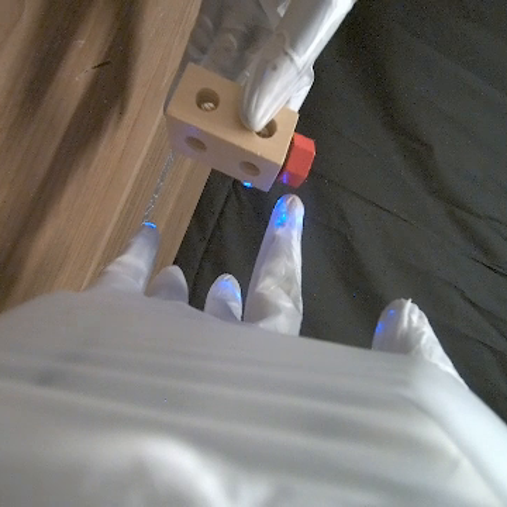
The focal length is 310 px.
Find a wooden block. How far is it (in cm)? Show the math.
Location: (211, 138)
Endpoints: (171, 101), (286, 154)
Apparent size = √((286 - 171)² + (154 - 101)²) = 127 px
True size ≈ 6.2 cm
Depth = focal length × true size / apparent size = 310 × 6.2 / 127 = 15.1 cm
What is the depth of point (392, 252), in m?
0.686
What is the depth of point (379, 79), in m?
0.728
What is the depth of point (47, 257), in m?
0.233
